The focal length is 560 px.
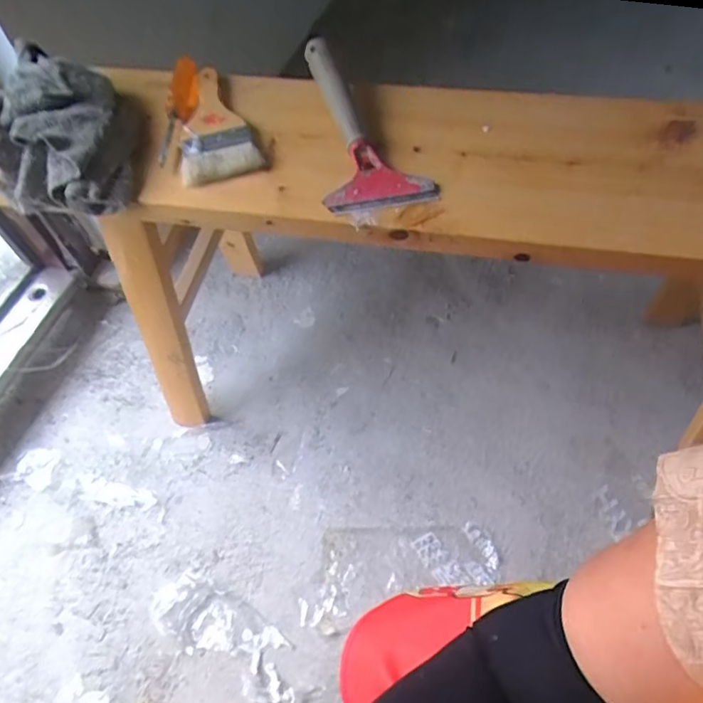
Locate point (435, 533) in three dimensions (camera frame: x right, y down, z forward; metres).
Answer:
(0.114, 0.246, 0.758)

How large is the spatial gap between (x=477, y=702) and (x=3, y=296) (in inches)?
38.85

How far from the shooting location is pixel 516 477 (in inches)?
31.42

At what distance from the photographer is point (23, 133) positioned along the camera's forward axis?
1.660ft

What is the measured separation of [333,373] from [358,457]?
149 mm

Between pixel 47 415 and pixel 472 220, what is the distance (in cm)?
74.8

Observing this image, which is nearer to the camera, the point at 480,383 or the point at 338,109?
the point at 338,109

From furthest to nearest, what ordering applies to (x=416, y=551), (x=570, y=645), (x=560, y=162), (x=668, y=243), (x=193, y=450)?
(x=193, y=450)
(x=416, y=551)
(x=560, y=162)
(x=668, y=243)
(x=570, y=645)

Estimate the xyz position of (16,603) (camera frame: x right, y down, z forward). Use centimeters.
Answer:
(-44.4, 33.4, 74.3)

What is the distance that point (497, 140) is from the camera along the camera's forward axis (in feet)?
1.737

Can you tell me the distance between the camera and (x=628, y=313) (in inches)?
36.97

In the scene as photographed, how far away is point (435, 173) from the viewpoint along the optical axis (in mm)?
541

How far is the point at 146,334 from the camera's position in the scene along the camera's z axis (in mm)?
715

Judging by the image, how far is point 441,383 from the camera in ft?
2.907

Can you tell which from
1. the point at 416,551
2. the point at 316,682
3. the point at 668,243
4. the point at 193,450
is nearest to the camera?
the point at 668,243

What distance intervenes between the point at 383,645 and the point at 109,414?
0.597 m

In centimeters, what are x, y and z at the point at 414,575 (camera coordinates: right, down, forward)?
(8.2, 29.2, 73.1)

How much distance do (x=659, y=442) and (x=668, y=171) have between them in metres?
0.430

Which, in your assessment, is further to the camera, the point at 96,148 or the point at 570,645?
the point at 96,148

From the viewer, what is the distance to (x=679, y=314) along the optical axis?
889 millimetres

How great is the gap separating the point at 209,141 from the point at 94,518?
0.555 metres

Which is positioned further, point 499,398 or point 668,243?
point 499,398

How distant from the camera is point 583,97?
580mm
